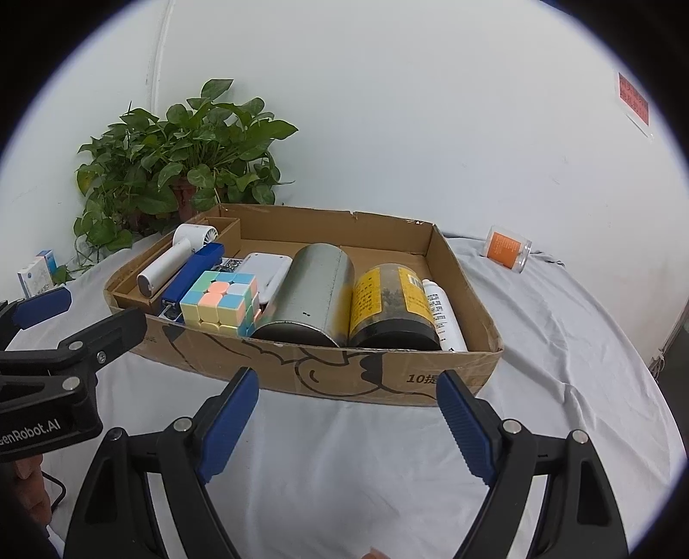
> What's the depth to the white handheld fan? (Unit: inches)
11.6 in
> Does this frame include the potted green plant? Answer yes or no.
Yes
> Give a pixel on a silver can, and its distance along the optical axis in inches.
(309, 292), 9.0 in
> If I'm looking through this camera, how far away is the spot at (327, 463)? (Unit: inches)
7.2 in
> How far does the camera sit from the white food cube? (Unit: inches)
I'd need a view that shows the white food cube, and this one doesn't.
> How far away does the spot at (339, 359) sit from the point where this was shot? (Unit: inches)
7.8 in
